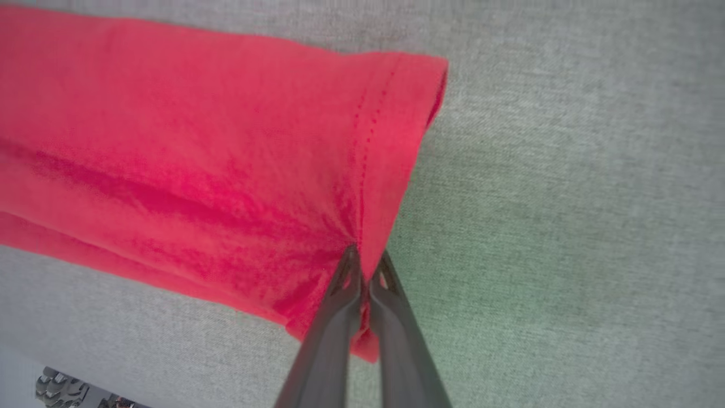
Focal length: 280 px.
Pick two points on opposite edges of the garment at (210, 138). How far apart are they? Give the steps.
Real size ≈ 11.3 cm
Opposite edges: (191, 295), (224, 33)
Size in the image = √((224 - 191)² + (295 - 33)²) = 264 px
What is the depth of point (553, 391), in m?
0.115
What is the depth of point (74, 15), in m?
0.113
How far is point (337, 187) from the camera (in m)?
0.096
